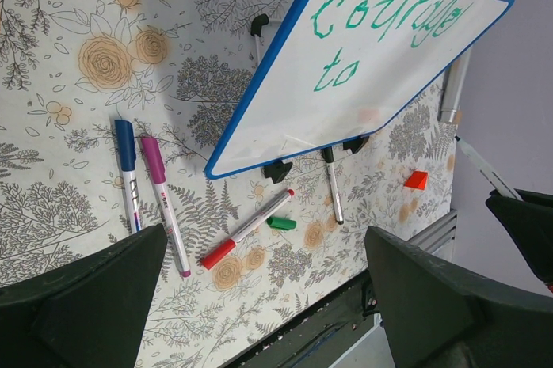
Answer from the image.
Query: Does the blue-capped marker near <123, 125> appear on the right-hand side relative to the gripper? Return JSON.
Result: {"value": false}
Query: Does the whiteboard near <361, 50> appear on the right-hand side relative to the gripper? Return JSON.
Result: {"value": true}
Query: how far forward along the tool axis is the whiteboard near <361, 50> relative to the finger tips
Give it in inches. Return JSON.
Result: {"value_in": 6.6}
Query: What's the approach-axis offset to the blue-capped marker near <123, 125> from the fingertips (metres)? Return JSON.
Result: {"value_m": 0.130}
